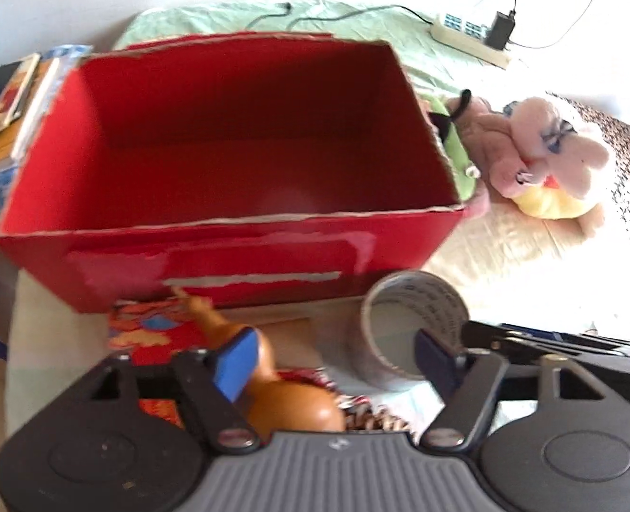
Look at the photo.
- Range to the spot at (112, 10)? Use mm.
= 448
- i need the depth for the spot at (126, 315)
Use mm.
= 216
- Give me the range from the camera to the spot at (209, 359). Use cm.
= 9.8
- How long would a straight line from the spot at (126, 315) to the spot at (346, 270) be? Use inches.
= 6.2
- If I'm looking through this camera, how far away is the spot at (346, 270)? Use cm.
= 23.5
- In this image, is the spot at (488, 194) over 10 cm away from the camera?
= yes
